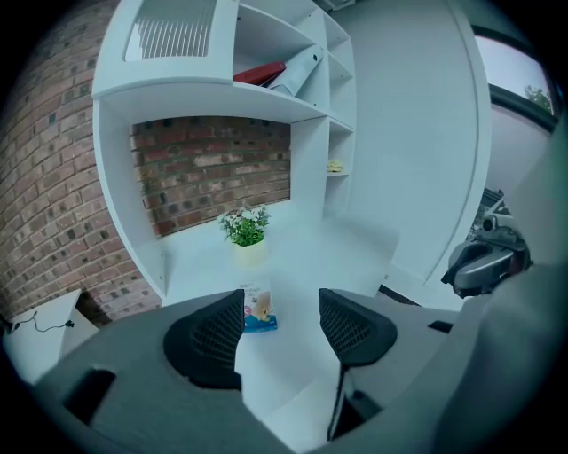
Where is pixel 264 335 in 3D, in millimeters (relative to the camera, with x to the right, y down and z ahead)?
(-40, 236, 234)

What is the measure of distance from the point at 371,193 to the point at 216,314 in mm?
1112

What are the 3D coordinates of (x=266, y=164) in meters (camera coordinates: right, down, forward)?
(-0.087, -0.324, 0.691)

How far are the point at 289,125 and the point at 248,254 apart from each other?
74.2 cm

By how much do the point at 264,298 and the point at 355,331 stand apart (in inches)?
11.38

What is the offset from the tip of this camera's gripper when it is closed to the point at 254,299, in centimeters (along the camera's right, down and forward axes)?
(-7.7, 13.0, 18.7)

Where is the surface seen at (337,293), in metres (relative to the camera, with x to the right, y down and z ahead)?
(0.037, 0.047, 0.081)

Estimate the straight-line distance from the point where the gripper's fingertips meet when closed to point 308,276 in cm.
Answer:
30.1

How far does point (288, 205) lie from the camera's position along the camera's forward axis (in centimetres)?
77.7

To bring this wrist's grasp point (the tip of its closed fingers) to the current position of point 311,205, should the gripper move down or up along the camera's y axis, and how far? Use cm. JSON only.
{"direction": "up", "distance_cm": 15.0}

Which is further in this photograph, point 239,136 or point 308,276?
point 239,136

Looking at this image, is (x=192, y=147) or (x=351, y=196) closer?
(x=192, y=147)

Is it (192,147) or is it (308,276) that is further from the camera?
(192,147)

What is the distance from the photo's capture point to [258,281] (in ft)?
1.185

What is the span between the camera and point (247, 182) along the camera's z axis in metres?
0.657

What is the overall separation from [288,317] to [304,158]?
640 mm

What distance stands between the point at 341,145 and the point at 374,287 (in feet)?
2.434

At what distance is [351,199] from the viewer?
1011mm

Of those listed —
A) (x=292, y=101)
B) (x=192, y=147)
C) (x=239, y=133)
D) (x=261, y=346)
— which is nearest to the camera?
(x=261, y=346)

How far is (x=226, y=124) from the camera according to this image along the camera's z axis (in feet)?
1.588

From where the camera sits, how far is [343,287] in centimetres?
33.9

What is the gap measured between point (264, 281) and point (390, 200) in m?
0.979

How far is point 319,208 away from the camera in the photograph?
2.124 feet

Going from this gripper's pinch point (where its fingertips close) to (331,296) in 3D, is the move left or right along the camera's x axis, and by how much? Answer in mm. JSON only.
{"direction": "right", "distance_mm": 23}

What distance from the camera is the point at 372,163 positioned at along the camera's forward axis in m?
0.807

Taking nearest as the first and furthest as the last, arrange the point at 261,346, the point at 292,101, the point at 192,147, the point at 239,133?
1. the point at 261,346
2. the point at 292,101
3. the point at 192,147
4. the point at 239,133

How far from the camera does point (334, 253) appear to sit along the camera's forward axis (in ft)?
1.565
